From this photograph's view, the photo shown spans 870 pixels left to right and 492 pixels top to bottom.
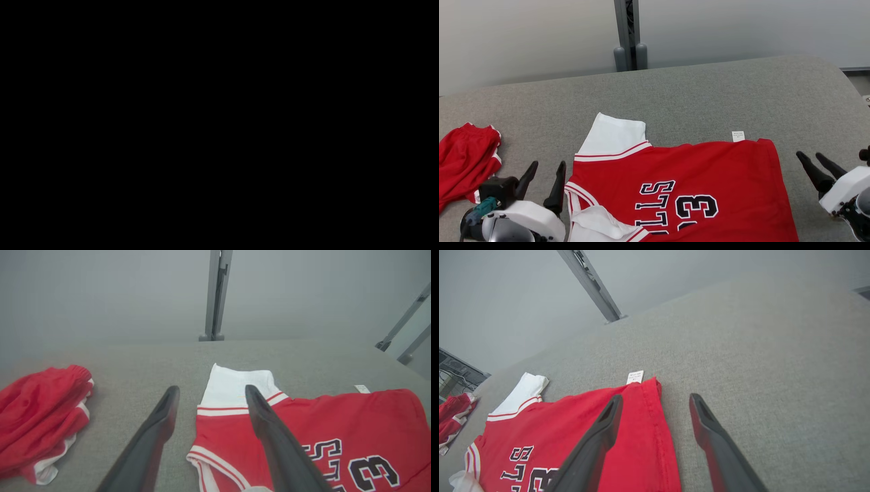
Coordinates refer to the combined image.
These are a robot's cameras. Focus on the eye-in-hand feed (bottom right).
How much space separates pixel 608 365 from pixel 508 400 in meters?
0.250

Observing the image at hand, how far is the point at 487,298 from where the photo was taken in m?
0.620

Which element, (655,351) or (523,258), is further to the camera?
(523,258)

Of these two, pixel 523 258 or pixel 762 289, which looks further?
pixel 523 258

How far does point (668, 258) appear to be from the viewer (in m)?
0.516

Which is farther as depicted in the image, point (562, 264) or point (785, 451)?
point (562, 264)

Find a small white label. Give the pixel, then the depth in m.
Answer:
[635, 376], 0.253 m

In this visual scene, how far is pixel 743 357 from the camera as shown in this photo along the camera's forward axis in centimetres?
20.8

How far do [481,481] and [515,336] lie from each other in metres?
0.726

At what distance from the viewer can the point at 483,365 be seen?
3.006ft

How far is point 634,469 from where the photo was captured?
0.570 feet

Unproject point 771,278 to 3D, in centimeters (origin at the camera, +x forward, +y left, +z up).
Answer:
(28.4, -20.3, 18.4)

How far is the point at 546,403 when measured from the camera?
0.291 meters

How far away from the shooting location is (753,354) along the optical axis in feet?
0.674

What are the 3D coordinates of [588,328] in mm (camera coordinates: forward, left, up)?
(721, 290, 240)

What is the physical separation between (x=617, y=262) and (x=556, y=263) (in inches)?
7.86

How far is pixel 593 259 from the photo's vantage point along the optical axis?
0.530m

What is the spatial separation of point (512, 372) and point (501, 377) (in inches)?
2.27
